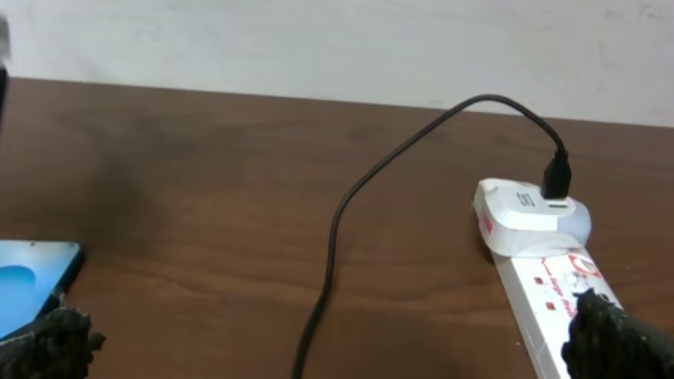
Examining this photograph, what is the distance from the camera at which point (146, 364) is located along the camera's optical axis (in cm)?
28.0

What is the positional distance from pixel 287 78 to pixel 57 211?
1.013ft

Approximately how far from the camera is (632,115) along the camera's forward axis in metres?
0.612

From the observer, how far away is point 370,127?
55.9 cm

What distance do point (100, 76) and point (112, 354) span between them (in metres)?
0.436

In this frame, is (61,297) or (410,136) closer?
(61,297)

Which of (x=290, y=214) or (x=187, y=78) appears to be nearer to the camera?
(x=290, y=214)

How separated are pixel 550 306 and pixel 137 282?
273 mm

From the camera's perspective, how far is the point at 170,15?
56.0cm

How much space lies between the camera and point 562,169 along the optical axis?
34.1 cm

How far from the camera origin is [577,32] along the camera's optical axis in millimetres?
558

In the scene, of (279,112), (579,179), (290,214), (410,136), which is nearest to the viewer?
(290,214)

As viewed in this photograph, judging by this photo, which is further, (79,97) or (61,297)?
(79,97)

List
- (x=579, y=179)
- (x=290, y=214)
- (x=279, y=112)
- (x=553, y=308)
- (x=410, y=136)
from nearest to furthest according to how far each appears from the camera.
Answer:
(x=553, y=308) < (x=290, y=214) < (x=579, y=179) < (x=410, y=136) < (x=279, y=112)

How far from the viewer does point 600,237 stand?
0.409m

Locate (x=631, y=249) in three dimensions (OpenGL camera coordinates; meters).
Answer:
(0.237, -0.048, -0.399)

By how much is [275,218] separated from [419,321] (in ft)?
0.489

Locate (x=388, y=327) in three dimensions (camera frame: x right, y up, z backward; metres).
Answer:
(0.033, -0.088, -0.315)

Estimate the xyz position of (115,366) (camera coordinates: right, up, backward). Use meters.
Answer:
(-0.129, -0.103, -0.278)

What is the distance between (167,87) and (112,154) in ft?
0.537

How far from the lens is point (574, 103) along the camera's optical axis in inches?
23.83

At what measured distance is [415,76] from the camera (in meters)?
0.593
